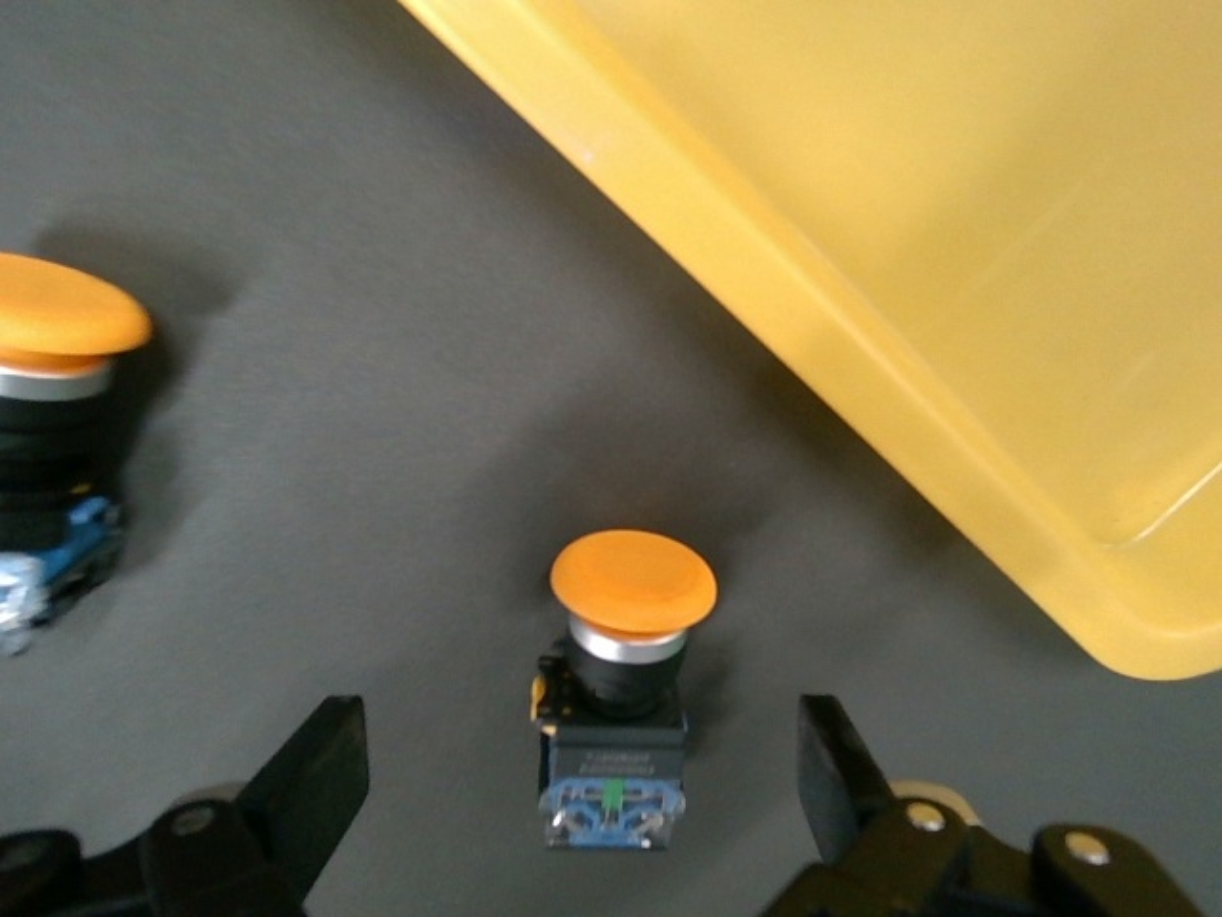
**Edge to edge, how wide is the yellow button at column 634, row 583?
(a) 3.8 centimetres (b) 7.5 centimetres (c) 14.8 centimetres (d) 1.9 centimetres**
a

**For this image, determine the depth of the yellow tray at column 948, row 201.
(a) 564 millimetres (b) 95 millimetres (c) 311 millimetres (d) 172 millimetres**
d

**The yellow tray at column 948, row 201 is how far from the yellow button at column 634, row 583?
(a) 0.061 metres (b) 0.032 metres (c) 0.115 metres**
c

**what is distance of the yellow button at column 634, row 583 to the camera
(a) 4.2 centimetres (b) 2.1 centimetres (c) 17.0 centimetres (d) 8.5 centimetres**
c

